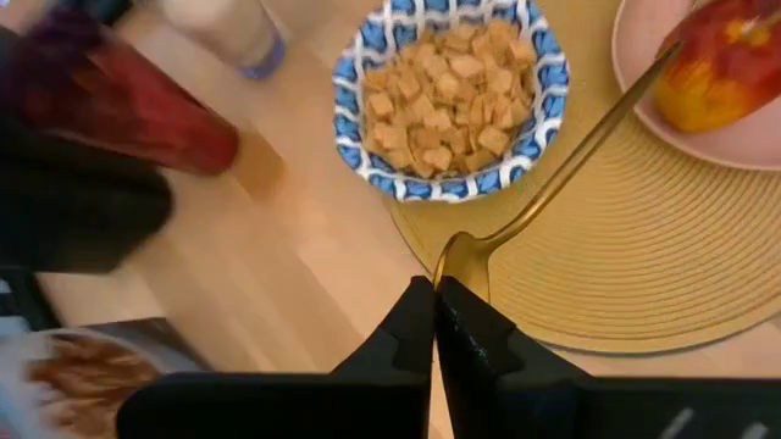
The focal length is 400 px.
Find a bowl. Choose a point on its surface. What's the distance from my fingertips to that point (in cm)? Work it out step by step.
Where the fingertips would meet: at (430, 292), depth ≈ 11.0 cm
Bowl: at (397, 22), depth ≈ 32.7 cm
Forward = object depth - fingertip depth = 32.7 - 11.0 = 21.7 cm
Right of the fingertips ≈ -0.8 cm
Down from the fingertips ≈ -18.6 cm
Straight-line distance = √(forward² + right² + down²) = √(21.7² + (-0.8)² + (-18.6)²) = 28.6 cm
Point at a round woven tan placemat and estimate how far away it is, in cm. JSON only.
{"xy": [638, 272], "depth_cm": 30.0}
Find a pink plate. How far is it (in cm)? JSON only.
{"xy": [741, 145], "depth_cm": 29.0}
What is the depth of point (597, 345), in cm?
29.7
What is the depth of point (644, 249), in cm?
30.2
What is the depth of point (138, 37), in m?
0.455
